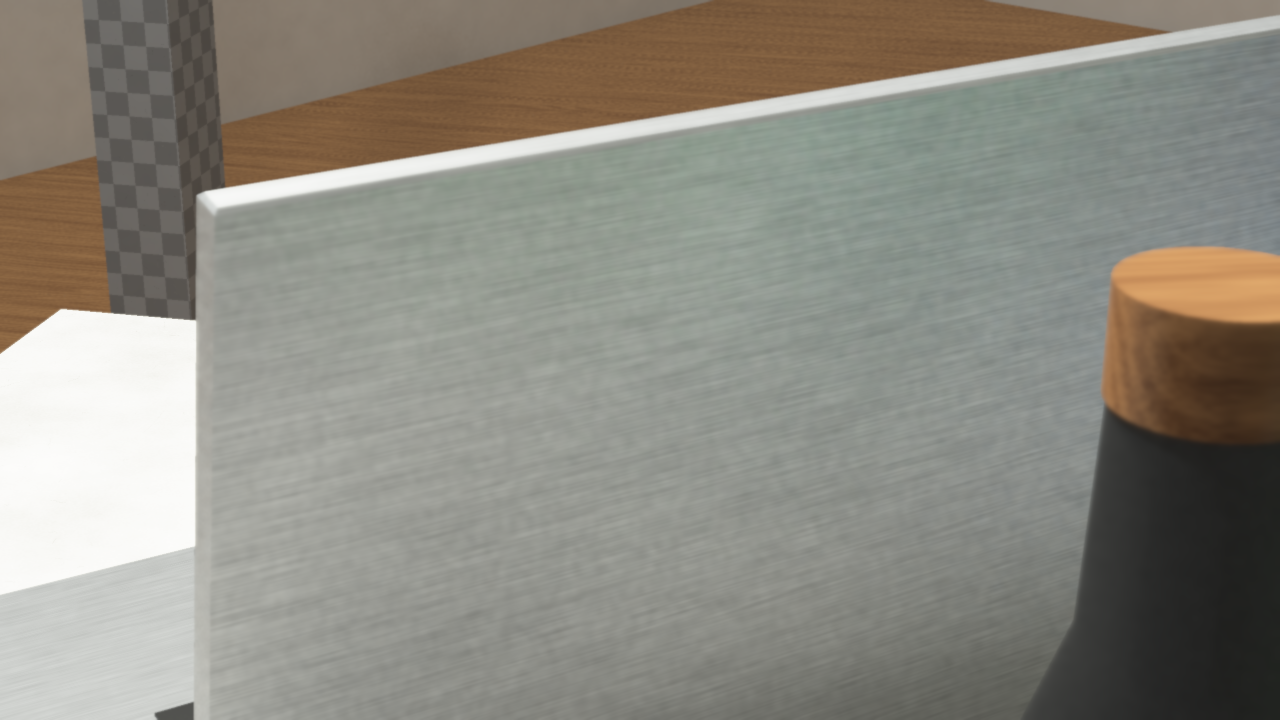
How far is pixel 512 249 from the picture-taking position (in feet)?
1.336

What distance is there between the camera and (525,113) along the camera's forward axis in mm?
3902

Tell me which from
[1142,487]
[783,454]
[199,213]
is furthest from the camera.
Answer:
[783,454]

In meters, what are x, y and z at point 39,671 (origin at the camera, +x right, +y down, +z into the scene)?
(-0.174, 0.090, 0.627)

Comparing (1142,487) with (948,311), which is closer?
(1142,487)

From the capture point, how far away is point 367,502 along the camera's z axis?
42.0cm

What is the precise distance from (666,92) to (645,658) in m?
3.600

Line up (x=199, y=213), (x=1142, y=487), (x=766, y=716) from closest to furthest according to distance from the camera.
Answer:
(x=1142, y=487)
(x=199, y=213)
(x=766, y=716)

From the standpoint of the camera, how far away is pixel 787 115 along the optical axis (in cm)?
42.8

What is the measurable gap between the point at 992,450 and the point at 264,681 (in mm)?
187

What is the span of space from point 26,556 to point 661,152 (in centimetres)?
38.6

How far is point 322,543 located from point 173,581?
0.276 metres

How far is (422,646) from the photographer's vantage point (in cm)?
44.8

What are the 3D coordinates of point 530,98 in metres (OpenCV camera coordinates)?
(-0.202, -0.483, 4.000)

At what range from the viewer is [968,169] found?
0.464 meters

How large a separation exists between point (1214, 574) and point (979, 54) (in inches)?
162.89

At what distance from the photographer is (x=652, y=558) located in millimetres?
473

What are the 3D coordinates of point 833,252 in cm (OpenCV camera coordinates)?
(4.1, -2.3, 45.5)

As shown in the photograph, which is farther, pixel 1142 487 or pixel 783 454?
pixel 783 454

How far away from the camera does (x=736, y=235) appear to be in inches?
17.20

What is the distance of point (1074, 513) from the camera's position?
55.1 centimetres

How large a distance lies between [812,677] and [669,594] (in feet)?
0.204
